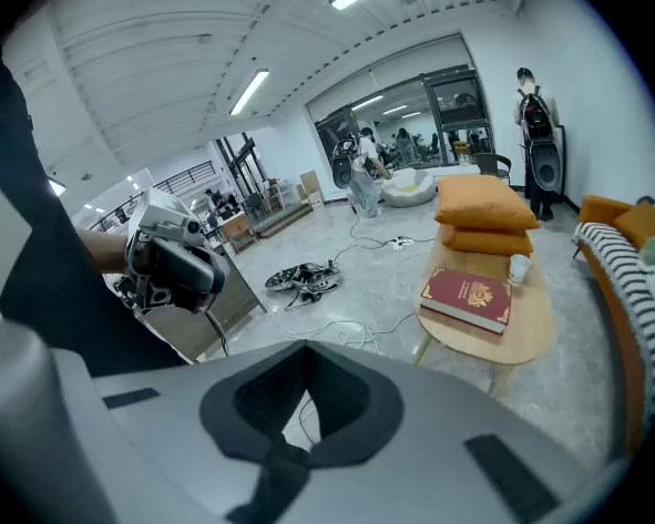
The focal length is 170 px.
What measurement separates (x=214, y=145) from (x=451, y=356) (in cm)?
761.6

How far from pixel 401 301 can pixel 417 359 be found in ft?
1.66

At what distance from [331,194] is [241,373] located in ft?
14.60

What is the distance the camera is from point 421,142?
9.008 ft

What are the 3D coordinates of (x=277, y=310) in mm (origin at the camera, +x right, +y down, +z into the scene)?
(-442, 439, 1428)

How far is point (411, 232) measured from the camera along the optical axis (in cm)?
184.7

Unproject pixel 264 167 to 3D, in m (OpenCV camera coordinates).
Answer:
(-1.873, -2.895, 4.517)

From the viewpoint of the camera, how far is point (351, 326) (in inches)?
42.28

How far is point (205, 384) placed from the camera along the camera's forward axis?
4.9 cm

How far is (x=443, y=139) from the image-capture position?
2.31 m

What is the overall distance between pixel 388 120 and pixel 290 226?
3175 millimetres

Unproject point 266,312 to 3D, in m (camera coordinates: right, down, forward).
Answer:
(-0.555, 0.472, 1.444)

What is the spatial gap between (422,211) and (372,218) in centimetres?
73.9

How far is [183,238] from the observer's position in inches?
6.58

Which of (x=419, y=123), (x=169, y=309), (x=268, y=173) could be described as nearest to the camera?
(x=169, y=309)

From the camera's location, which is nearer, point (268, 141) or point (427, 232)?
point (427, 232)

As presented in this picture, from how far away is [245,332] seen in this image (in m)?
1.29

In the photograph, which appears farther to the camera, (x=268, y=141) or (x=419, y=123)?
(x=268, y=141)

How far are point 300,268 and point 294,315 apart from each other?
0.51m

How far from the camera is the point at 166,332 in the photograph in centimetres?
85.0

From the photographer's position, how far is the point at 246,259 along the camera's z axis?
2886 mm

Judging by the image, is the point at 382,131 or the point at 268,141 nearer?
the point at 382,131

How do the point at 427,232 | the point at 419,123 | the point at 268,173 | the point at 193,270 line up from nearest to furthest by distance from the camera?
the point at 193,270 < the point at 427,232 < the point at 419,123 < the point at 268,173
